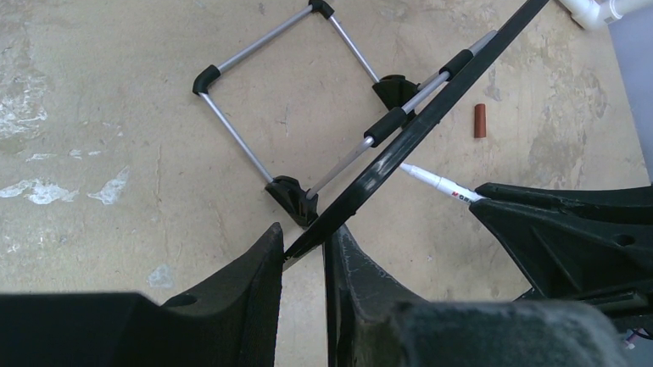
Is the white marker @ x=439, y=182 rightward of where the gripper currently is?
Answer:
yes
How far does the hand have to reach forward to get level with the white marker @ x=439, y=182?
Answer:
7.6 centimetres
